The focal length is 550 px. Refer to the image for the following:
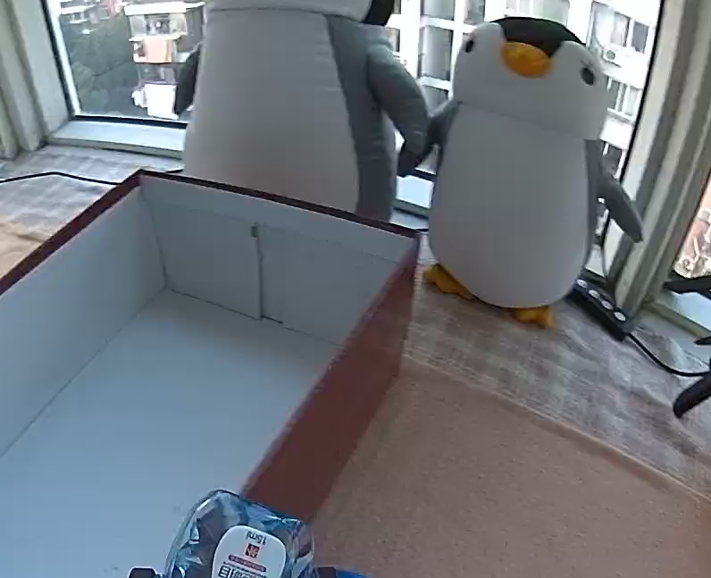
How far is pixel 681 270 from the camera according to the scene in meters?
0.443

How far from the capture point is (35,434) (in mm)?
291

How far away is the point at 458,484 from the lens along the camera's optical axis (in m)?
0.295

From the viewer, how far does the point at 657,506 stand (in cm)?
29.6

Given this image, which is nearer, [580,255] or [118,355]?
[118,355]

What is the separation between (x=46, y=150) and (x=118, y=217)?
16.15 inches

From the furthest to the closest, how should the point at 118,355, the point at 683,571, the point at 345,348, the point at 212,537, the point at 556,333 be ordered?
the point at 556,333 → the point at 118,355 → the point at 683,571 → the point at 345,348 → the point at 212,537

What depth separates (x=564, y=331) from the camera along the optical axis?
412 millimetres

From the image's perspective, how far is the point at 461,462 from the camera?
1.009 feet

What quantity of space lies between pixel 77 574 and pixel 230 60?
14.02 inches

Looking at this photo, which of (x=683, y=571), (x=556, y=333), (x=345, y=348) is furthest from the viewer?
(x=556, y=333)

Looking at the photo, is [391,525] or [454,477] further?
[454,477]

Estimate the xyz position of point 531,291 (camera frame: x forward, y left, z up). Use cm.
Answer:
(39.6, -13.0, 0.4)

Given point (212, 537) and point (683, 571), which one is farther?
point (683, 571)

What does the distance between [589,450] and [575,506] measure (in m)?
0.046

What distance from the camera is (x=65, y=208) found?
0.511 meters

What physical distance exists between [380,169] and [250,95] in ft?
0.357

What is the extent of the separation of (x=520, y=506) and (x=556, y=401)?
92 mm

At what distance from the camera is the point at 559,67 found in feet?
1.023

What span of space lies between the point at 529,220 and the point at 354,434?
192 millimetres

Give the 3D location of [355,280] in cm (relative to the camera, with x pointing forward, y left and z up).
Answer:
(32.9, 0.0, 0.5)

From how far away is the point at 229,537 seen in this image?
0.100m

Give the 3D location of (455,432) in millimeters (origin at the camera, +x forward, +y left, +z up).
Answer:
(323, -62, -84)
